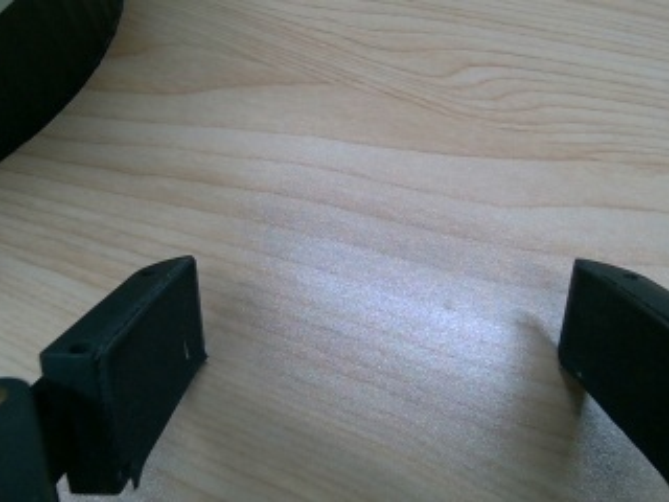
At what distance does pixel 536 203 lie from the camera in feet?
0.386

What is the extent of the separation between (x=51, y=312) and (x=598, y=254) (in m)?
0.132

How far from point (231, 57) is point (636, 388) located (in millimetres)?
138

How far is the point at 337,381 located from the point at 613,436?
0.057 meters

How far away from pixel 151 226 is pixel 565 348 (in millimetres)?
102

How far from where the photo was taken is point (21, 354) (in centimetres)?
10.0

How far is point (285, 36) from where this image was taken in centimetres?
15.1

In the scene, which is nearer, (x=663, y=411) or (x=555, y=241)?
(x=663, y=411)

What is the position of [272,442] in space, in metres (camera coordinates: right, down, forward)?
(-0.012, 0.038, 0.091)

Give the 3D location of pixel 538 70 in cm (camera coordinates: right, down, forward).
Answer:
(6.5, -5.7, 14.2)

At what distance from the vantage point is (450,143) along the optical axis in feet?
0.418

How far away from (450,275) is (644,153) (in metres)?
0.071

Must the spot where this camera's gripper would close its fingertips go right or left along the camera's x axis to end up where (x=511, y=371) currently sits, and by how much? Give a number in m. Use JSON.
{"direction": "right", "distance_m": 0.028}

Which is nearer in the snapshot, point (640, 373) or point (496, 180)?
point (640, 373)

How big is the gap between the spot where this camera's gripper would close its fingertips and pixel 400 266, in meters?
0.008

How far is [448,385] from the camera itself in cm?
9.6

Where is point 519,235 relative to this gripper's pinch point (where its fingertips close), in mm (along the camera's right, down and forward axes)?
(36, -13, 1)

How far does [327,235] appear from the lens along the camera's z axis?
11.3 cm

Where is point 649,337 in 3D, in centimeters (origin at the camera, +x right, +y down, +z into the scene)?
(4.8, 1.3, 6.7)

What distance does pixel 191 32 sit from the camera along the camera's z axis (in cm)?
15.2

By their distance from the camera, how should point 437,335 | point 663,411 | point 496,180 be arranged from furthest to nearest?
1. point 496,180
2. point 437,335
3. point 663,411

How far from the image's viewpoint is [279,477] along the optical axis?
8.8 centimetres

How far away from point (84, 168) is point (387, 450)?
0.106 meters

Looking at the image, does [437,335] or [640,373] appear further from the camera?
[437,335]

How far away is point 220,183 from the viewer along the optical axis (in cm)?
12.1

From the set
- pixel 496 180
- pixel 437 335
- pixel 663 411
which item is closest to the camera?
pixel 663 411

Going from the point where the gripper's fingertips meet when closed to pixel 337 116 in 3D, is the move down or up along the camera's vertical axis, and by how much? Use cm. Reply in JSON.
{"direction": "up", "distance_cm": 4.8}
